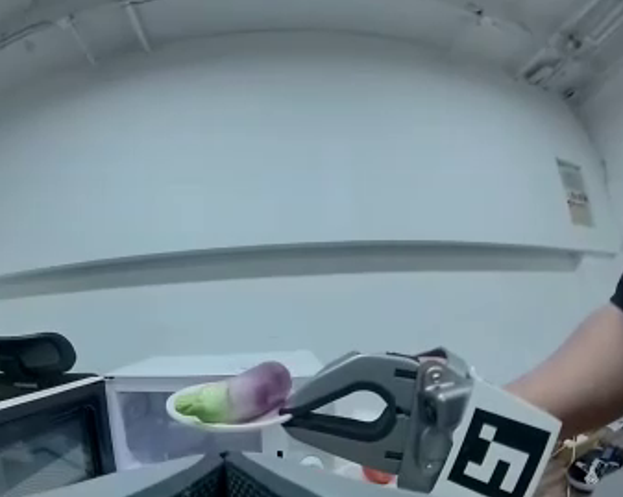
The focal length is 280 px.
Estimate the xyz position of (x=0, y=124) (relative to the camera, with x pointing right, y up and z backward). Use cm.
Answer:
(-229.8, 120.9, -135.5)

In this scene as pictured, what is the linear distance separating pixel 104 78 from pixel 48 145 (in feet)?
2.056

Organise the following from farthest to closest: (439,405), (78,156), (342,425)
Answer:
1. (78,156)
2. (342,425)
3. (439,405)

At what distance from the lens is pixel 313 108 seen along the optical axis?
176.3 centimetres

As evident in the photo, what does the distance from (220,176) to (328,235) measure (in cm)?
67.7

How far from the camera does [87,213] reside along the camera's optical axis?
4.404 feet

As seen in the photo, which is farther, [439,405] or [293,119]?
[293,119]

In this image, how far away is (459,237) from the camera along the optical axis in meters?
1.753

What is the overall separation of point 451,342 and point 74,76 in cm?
323.4

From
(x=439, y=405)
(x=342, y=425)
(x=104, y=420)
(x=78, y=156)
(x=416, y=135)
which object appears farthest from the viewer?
(x=416, y=135)

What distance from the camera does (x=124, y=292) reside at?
139.5cm

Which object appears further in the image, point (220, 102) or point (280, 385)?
point (220, 102)

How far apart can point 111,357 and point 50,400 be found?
137.6 cm

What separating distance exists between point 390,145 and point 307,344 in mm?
1309

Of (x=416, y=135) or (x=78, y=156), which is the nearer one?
(x=78, y=156)

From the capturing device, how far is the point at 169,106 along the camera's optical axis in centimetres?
159.9

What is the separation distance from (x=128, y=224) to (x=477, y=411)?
1679mm

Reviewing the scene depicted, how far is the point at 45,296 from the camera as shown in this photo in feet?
4.171

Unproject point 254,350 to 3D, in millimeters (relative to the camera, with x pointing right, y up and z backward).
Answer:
(-306, -564, -1469)

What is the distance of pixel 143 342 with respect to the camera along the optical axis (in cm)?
135.0

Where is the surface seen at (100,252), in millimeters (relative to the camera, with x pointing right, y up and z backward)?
(-1174, 33, -1308)

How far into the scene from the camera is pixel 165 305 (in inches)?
56.27

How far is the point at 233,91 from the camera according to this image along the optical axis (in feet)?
5.574
